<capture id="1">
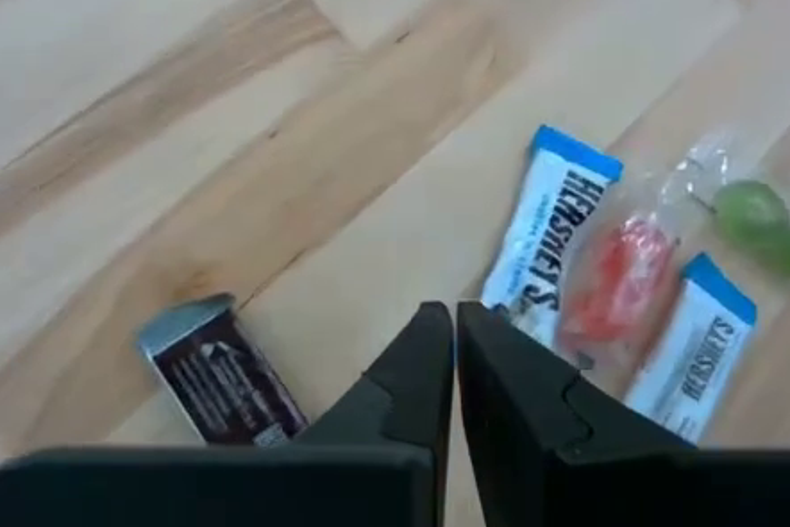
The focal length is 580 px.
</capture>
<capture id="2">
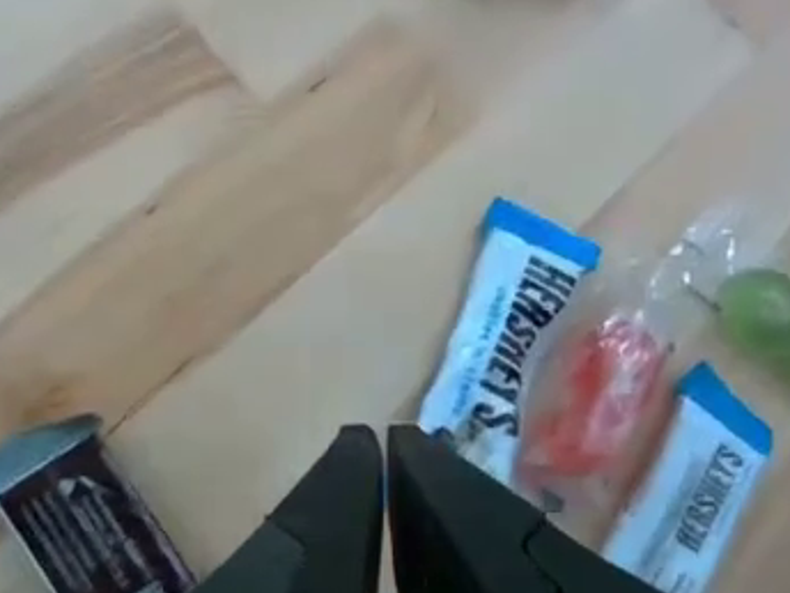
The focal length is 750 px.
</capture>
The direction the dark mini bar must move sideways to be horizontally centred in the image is right.
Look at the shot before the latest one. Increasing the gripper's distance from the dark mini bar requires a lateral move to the right.
